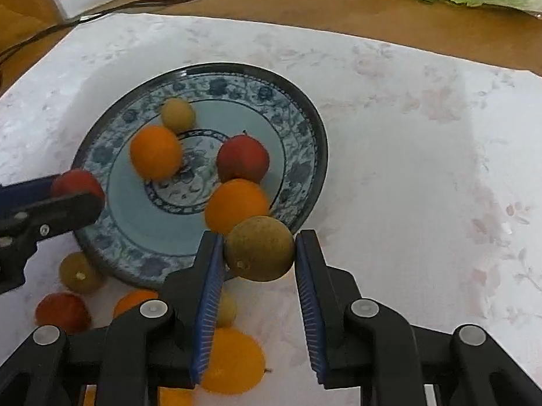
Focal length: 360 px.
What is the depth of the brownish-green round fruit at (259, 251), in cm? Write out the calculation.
True span ≈ 2.2 cm
Edges: (257, 216), (261, 281)
Span in pixels = √((261 - 257)² + (281 - 216)²) = 65 px
Distance = focal length · true span / span in pixels = 360 · 2.2 / 65 = 12.2 cm
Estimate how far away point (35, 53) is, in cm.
40.9
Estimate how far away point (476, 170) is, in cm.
20.1
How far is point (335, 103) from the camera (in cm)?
25.8
